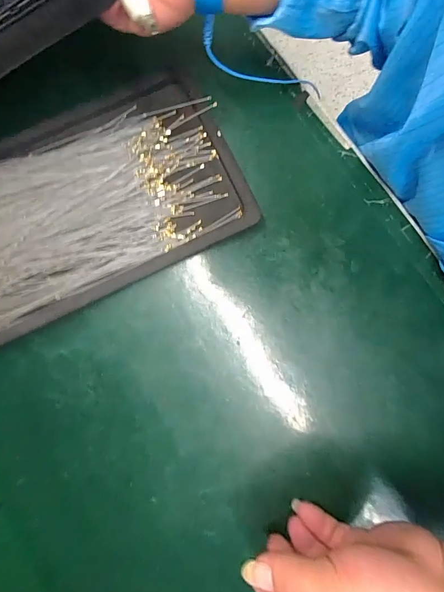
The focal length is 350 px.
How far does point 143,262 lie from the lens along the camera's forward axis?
281mm

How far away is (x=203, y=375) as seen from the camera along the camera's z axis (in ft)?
1.000

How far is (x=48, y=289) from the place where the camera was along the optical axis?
0.282m

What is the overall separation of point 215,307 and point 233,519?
0.500 feet

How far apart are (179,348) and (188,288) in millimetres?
48

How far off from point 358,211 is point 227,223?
0.372 ft

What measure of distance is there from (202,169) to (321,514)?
270 mm

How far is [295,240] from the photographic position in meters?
0.296

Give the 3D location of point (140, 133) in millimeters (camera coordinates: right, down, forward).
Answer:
(-69, -139, 270)

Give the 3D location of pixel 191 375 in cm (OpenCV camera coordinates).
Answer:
(-2.5, 5.6, 30.5)

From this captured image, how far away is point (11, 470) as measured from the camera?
0.301 metres

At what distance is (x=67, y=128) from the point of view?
272 millimetres

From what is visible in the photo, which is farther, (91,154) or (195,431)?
(195,431)

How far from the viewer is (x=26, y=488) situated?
0.303 meters

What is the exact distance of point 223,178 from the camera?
0.278 m

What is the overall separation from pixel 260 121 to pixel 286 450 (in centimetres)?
26.7

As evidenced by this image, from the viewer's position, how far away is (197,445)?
0.309 metres

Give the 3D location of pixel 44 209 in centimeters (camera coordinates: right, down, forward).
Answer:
(-14.3, -7.3, 26.9)

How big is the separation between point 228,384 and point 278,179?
17.3 centimetres

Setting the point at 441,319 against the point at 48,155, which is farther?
the point at 441,319

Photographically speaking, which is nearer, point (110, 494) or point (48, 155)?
point (48, 155)
